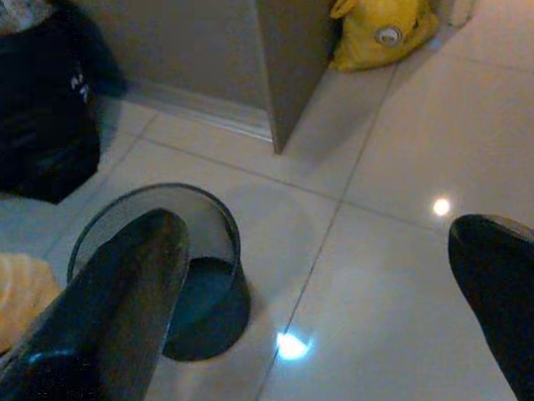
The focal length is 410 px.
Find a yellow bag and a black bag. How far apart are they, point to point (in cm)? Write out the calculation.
Yellow bag: at (383, 4), depth ≈ 96.3 cm
Black bag: at (35, 131), depth ≈ 88.5 cm
Offset across the image ≈ 84.2 cm
Depth offset = 96.3 - 88.5 = 7.8 cm
Distance = sqrt(offset across the image^2 + depth offset^2) = sqrt(84.2^2 + 7.8^2) = 84.6 cm
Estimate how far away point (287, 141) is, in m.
1.00
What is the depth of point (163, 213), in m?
0.10
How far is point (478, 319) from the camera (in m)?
0.09
